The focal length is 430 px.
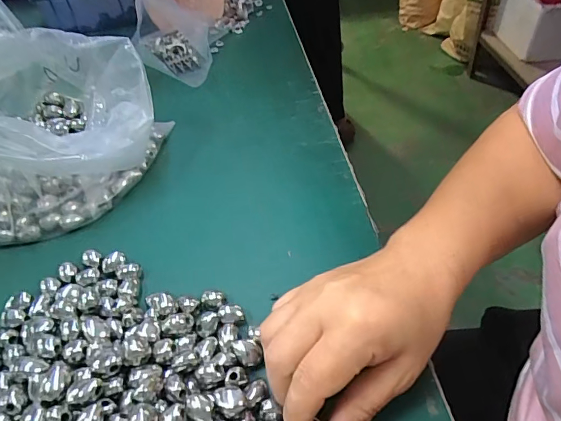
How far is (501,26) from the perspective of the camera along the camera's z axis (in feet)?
4.59

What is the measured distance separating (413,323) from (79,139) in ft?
1.02

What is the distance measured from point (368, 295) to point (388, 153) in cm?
131.5

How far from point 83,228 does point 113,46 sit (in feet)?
0.58

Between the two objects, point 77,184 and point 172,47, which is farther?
point 172,47

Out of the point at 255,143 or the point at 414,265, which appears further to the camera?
the point at 255,143

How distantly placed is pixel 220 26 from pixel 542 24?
3.624 ft

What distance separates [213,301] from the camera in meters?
0.31

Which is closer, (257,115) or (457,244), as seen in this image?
(457,244)

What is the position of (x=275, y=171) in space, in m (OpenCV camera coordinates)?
(-0.005, -0.040, 0.433)

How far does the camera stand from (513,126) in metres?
0.32

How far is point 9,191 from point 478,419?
1.587 feet

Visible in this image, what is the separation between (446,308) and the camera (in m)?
0.24

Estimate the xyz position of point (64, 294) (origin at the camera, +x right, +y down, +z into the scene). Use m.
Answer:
(-0.163, 0.063, 0.334)

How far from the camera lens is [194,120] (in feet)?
1.61

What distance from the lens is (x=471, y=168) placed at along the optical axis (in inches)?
12.47

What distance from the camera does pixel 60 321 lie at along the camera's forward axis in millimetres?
306

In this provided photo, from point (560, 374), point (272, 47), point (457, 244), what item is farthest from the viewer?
point (272, 47)

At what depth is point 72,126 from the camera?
1.451ft

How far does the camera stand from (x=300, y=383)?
22.1 centimetres

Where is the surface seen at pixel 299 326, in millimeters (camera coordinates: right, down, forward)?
(11, 62, 232)

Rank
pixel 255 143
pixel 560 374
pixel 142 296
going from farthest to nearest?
1. pixel 255 143
2. pixel 142 296
3. pixel 560 374

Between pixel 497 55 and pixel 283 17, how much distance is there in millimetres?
1074
